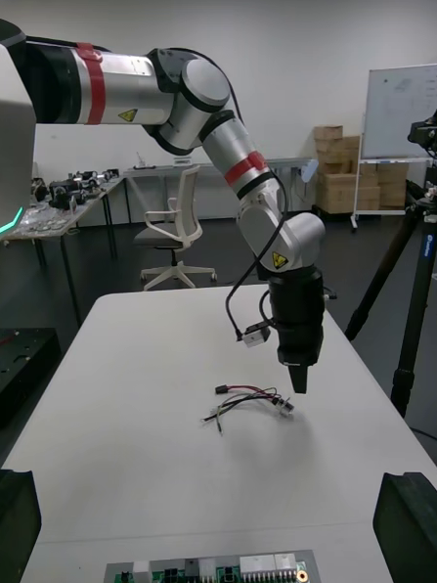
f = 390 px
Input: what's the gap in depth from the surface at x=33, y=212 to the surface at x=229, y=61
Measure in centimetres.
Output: 161 centimetres
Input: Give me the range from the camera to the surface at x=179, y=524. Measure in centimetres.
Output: 54 centimetres
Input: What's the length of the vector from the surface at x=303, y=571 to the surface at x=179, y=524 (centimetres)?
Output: 26 centimetres
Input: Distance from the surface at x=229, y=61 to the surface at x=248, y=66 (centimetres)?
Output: 24 centimetres
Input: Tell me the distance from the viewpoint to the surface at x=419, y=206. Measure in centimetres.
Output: 106 centimetres
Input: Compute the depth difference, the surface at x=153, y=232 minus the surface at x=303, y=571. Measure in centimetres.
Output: 271 centimetres
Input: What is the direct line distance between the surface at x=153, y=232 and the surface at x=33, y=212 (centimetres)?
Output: 95 centimetres
